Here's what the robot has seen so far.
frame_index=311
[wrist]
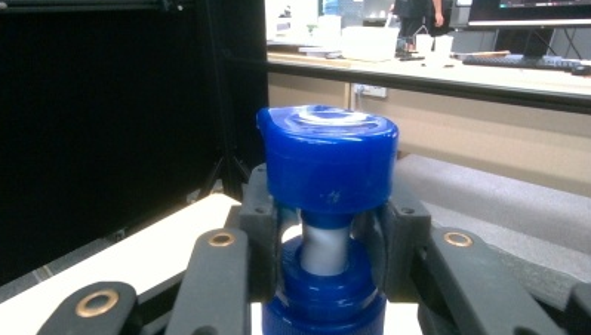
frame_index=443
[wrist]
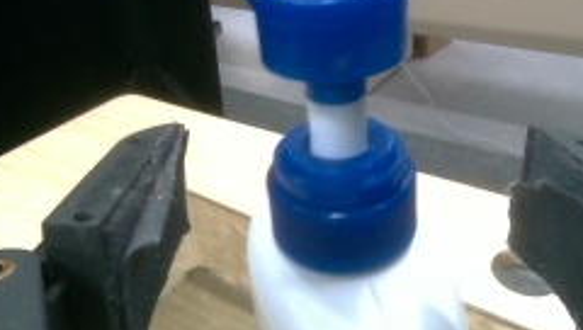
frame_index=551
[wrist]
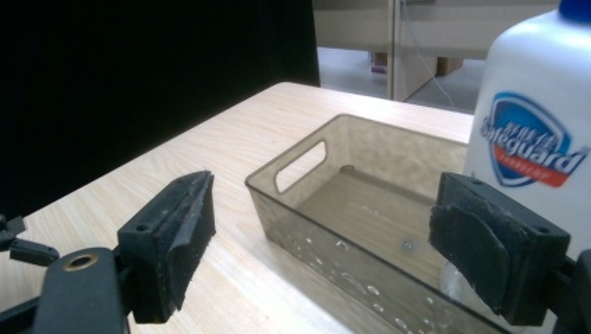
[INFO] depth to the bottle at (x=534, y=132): 11.1 centimetres
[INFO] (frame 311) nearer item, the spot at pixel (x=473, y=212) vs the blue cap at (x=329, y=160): the blue cap at (x=329, y=160)
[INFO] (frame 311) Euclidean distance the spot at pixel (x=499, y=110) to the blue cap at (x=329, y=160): 140.6 centimetres
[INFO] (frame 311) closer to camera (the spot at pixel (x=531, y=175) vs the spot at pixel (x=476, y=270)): the spot at pixel (x=476, y=270)
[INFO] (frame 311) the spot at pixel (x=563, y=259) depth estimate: 132.3 centimetres
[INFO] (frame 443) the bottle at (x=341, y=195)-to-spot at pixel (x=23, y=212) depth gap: 39.6 centimetres
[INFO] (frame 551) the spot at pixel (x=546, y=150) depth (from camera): 10.9 centimetres
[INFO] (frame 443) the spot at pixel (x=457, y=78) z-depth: 197.7 centimetres
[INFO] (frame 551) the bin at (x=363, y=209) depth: 33.3 centimetres
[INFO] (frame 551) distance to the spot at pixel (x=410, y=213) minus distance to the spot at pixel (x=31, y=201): -74.5 centimetres
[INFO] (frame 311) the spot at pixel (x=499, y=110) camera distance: 123.1 centimetres
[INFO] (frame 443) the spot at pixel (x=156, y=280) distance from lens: 8.4 centimetres
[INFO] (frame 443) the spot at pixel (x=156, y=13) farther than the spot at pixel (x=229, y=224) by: 111.4 centimetres
